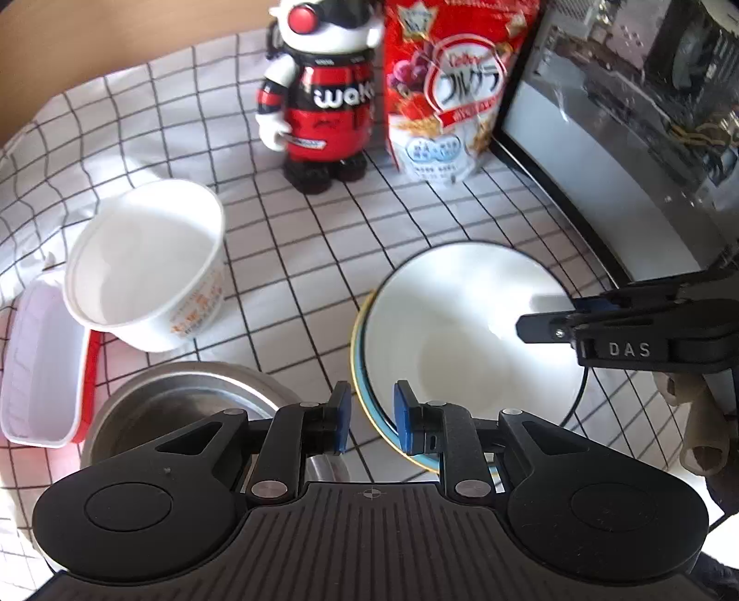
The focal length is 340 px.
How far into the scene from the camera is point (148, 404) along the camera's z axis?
0.629ft

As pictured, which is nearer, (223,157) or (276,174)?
(223,157)

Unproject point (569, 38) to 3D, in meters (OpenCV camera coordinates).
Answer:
(0.249, -0.332, 0.280)

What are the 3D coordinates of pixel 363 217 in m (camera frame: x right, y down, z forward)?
(-0.008, -0.090, 0.354)

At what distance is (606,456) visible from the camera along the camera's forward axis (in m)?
0.061

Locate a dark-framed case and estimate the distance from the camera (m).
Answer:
[624, 162], 0.274 m

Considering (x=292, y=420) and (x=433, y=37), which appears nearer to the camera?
(x=292, y=420)

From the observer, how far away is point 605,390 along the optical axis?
28.6 centimetres

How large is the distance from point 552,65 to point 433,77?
0.195 m

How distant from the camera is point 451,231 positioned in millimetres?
359

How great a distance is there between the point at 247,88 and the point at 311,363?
315 millimetres

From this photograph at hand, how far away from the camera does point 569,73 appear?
0.292 metres

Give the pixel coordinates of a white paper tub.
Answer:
[148, 259]

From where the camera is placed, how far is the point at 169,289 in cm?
28.8

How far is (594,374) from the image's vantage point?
293mm

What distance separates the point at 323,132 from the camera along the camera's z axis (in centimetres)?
28.7

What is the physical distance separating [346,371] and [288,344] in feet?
0.172

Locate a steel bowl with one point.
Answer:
(185, 402)

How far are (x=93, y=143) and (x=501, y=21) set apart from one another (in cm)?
45.1

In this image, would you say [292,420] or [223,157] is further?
[223,157]
